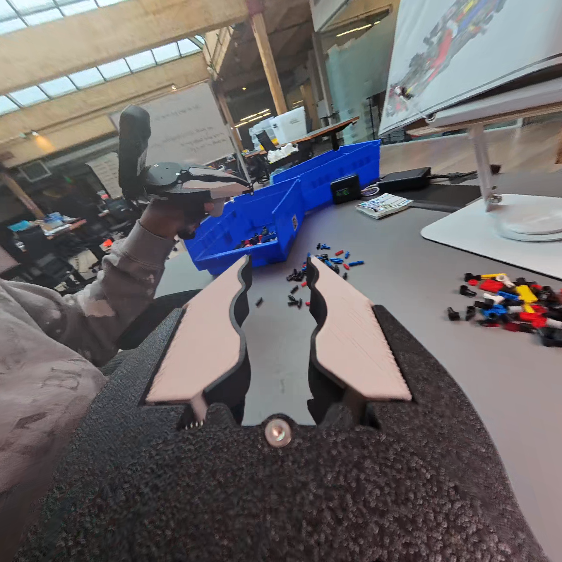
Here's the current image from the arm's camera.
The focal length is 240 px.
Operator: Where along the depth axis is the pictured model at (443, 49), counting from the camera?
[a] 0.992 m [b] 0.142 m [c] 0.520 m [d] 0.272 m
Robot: d
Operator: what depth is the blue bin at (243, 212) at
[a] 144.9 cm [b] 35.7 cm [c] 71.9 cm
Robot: c
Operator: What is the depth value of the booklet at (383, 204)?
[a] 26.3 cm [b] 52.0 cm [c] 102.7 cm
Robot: b
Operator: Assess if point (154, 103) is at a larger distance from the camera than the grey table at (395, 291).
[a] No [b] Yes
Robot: b
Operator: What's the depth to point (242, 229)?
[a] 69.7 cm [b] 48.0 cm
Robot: a
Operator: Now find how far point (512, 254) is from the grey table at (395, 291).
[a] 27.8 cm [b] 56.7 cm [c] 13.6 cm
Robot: c
